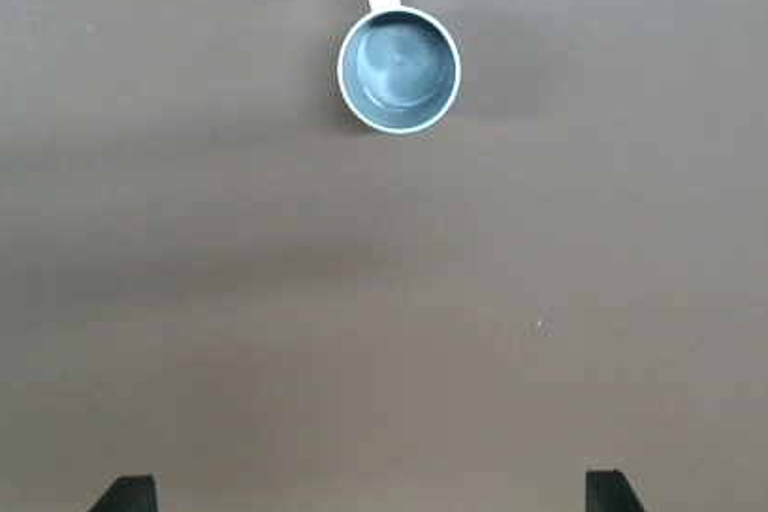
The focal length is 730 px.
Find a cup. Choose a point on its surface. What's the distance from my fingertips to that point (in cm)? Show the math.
Where the fingertips would meet: pixel (374, 484), depth ≈ 16.4 cm
Cup: pixel (400, 57), depth ≈ 56.9 cm
Ahead = object depth - fingertip depth = 56.9 - 16.4 = 40.5 cm
Right of the fingertips ≈ -0.7 cm
Down from the fingertips ≈ -18.6 cm
Straight-line distance = √(ahead² + right² + down²) = √(40.5² + (-0.7)² + (-18.6)²) = 44.6 cm
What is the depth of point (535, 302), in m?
0.633
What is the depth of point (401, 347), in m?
0.647
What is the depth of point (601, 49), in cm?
57.3
